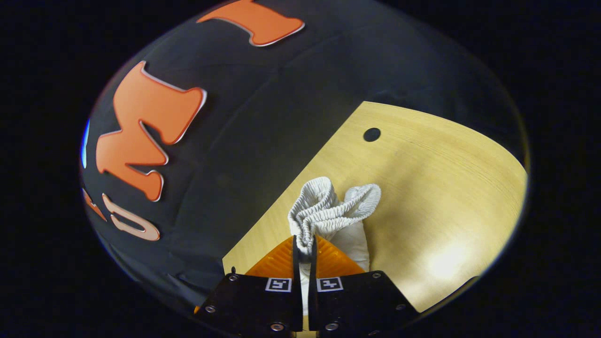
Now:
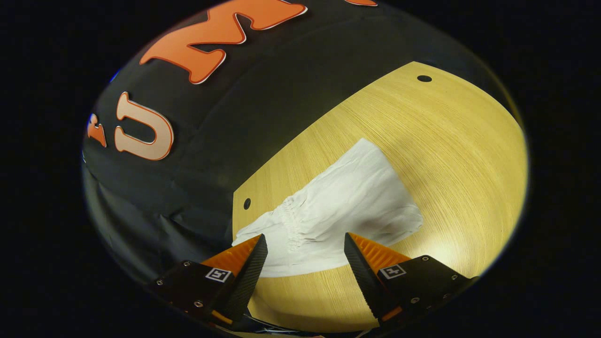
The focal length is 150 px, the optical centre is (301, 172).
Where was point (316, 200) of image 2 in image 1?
hidden
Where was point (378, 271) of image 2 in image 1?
on the gripper
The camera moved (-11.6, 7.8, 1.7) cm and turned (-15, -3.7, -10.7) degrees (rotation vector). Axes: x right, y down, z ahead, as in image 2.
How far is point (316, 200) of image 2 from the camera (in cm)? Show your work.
In image 1: hidden, so can't triangulate
Estimated depth: about 34.6 cm
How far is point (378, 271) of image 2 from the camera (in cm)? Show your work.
In image 1: it moves with the camera, so can't triangulate
Estimated depth: about 6.7 cm
